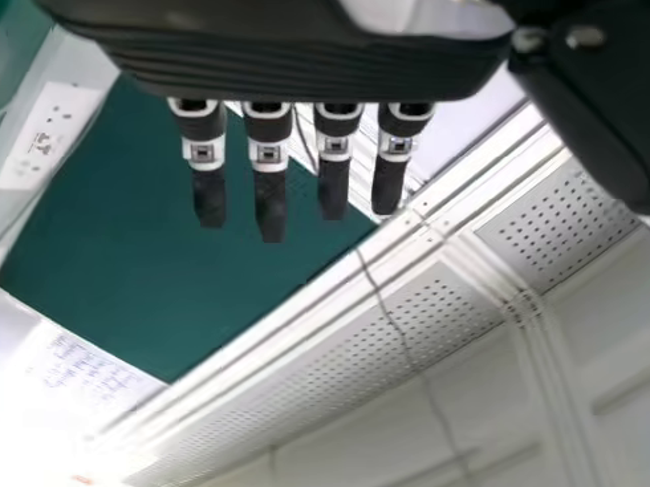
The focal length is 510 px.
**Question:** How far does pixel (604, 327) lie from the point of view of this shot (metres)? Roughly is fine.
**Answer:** 0.75 metres.

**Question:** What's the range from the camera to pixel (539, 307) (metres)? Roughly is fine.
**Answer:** 0.85 metres.

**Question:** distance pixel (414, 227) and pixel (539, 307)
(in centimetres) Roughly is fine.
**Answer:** 30 centimetres.

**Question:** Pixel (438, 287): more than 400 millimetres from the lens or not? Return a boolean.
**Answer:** True

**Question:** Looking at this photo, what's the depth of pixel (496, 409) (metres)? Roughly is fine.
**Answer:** 0.84 metres.

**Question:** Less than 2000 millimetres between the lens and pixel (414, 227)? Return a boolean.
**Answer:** True

